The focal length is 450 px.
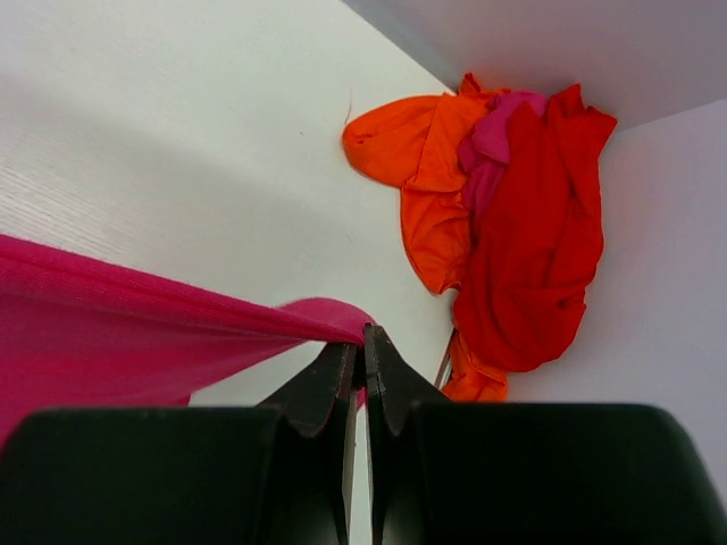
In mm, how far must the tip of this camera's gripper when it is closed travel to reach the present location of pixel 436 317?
414

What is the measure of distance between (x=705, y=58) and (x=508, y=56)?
195 mm

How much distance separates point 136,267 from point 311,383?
357 mm

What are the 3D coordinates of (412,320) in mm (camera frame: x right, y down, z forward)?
(63, 60, 534)

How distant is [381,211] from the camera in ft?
1.70

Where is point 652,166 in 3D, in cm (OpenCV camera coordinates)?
(33.7, -12.0, 50.9)

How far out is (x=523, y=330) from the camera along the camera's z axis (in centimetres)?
49.1

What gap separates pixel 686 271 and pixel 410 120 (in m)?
0.33

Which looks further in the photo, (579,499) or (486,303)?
(486,303)

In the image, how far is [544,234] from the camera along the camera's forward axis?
0.47 m

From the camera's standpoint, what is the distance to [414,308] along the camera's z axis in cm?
53.5

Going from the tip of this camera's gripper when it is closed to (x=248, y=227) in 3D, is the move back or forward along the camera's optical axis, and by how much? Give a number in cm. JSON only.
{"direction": "forward", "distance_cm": 29.6}

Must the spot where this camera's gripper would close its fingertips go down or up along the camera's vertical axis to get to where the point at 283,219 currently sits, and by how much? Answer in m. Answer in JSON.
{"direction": "up", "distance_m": 0.073}

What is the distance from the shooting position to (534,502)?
2.9 centimetres

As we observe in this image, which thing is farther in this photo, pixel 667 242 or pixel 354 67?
pixel 354 67

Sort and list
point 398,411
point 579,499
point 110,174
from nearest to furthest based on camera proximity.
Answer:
1. point 579,499
2. point 398,411
3. point 110,174

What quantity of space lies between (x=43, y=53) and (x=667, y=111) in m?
0.64

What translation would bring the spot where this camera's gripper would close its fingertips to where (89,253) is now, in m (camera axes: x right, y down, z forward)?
(-0.230, -0.035, 0.229)

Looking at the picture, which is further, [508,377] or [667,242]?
[508,377]

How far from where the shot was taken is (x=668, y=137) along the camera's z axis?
1.672 feet

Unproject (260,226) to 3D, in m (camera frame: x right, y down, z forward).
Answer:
(-0.099, -0.044, 0.450)

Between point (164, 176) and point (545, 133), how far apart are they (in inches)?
15.86

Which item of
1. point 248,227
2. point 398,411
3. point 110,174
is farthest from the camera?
point 248,227

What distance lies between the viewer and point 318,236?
18.93 inches

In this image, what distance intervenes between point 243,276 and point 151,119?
166mm

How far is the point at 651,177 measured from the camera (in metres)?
0.50

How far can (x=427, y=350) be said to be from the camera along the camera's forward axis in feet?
1.78
